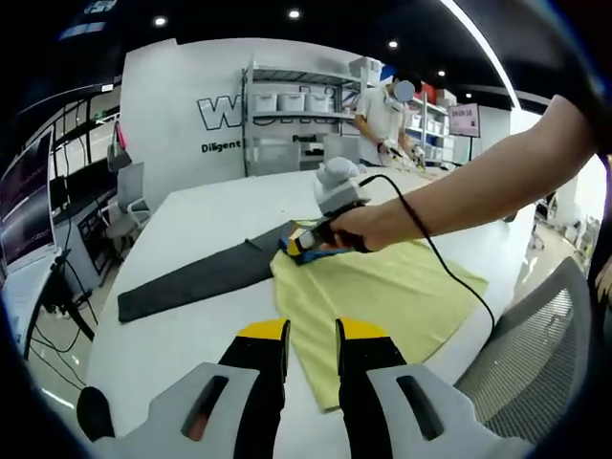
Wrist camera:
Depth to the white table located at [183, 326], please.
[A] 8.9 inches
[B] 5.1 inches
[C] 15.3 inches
[A] 8.9 inches
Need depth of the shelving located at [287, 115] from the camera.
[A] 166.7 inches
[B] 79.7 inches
[B] 79.7 inches
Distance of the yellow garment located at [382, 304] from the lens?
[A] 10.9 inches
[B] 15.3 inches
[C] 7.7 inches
[A] 10.9 inches
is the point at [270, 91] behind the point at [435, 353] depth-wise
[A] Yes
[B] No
[A] Yes
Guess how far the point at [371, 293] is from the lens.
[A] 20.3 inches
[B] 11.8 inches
[B] 11.8 inches
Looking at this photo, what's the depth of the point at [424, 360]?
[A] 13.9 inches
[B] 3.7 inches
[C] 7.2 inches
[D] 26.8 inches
[C] 7.2 inches
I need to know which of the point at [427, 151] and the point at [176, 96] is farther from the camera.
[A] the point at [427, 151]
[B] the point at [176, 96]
[A] the point at [427, 151]
